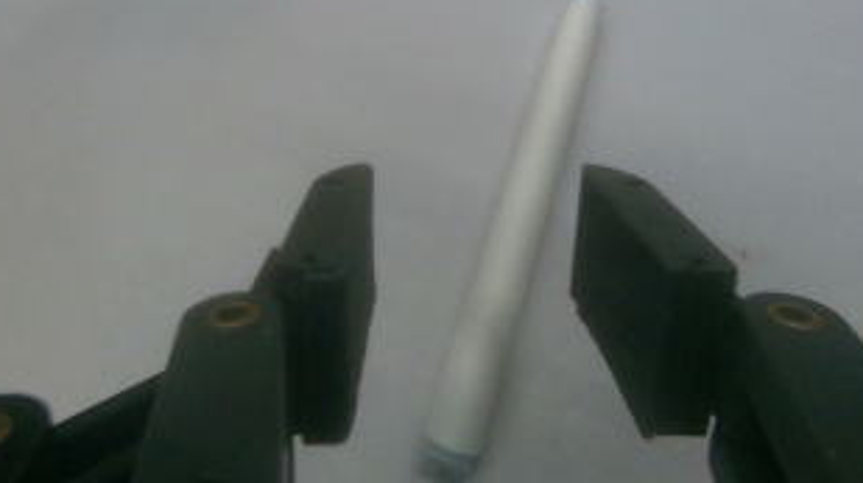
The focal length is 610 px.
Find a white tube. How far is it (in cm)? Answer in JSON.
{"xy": [459, 406], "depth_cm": 13.2}
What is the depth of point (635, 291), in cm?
7.8
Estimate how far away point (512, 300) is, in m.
0.146
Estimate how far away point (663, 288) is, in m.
0.071
